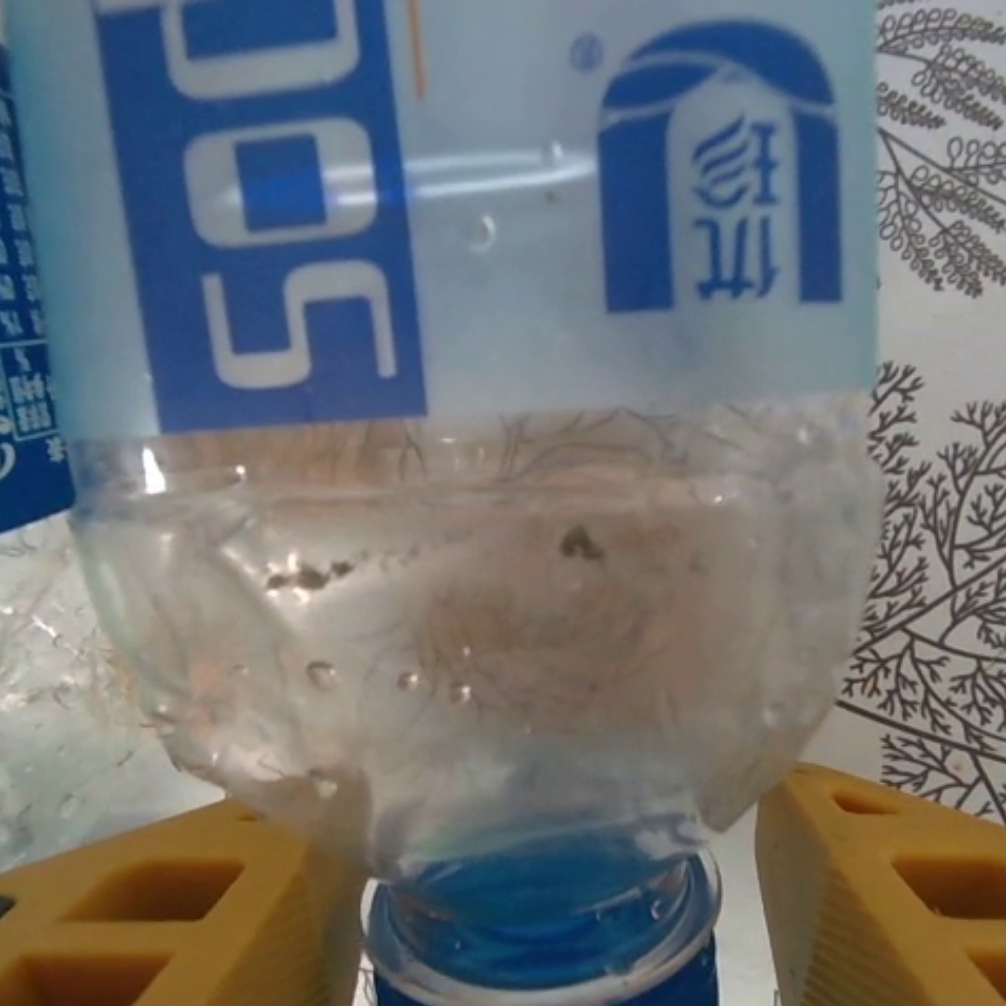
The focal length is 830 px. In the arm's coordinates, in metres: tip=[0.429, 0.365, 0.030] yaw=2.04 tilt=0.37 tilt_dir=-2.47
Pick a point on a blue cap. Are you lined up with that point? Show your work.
Blue cap: pixel (538, 954)
Spot straight below the gripper: (566, 807)
Error right in the picture ≈ -0.001 m
Error up in the picture ≈ -0.005 m
Picture right, in the arm's axes = (cos(yaw), sin(yaw)) = (cos(2.04), sin(2.04)) = (-0.452, 0.892)
Picture up, in the arm's axes = (-sin(yaw), cos(yaw)) = (-0.892, -0.452)
Move = error right × picture right + error up × picture up = -0.001 × (-0.452, 0.892) + (-0.005) × (-0.892, -0.452) = (0.005, 0.001) m
Goal = tip + move = (0.429, 0.365) + (0.005, 0.001) = (0.434, 0.366) m
Length of the move = √(0.005² + 0.001²) = 0.005 m
Lined up (within 0.02 m)? 0.005 < 0.02, so yes
